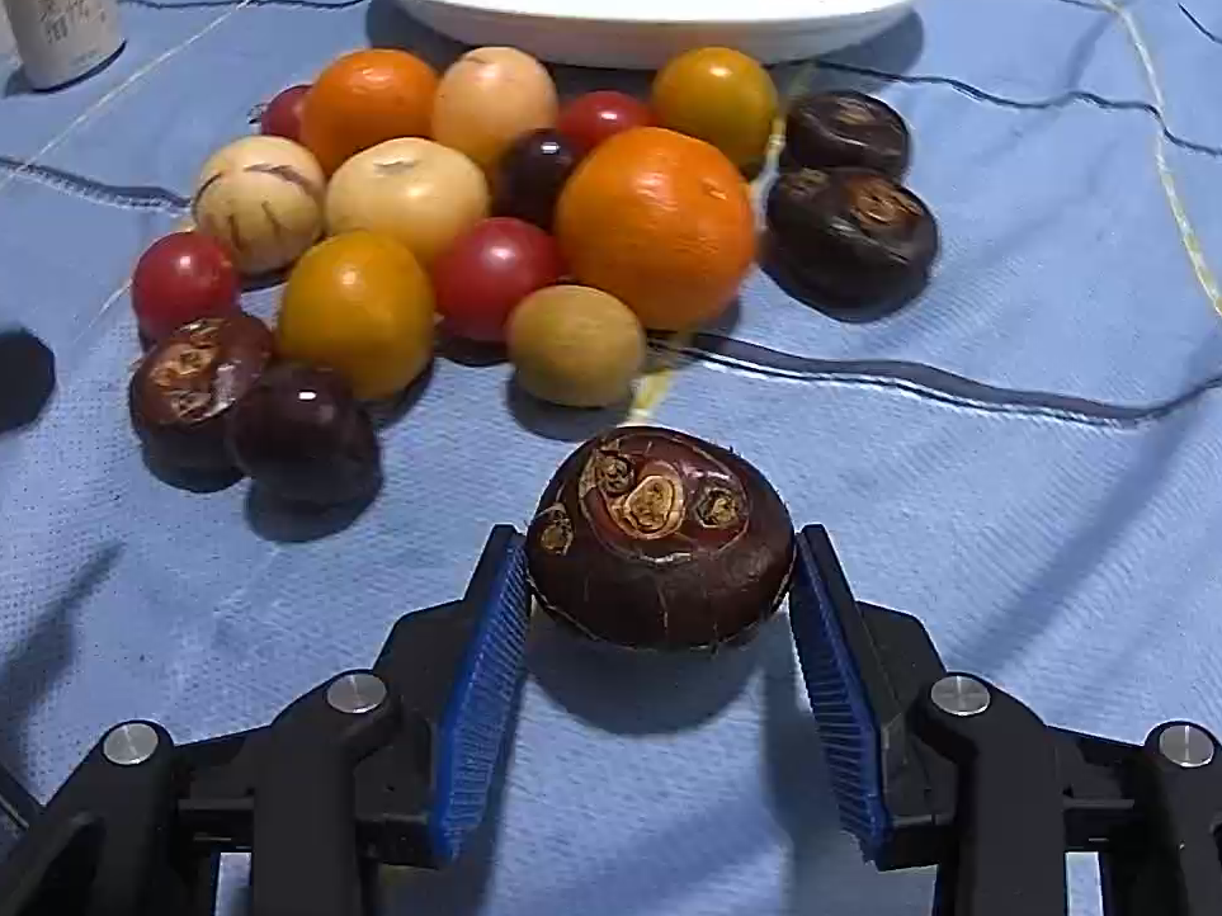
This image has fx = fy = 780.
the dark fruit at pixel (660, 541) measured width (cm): 4
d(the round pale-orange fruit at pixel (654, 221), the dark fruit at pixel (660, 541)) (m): 0.08
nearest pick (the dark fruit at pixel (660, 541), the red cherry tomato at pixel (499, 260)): dark fruit
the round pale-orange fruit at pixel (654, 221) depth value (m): 0.17
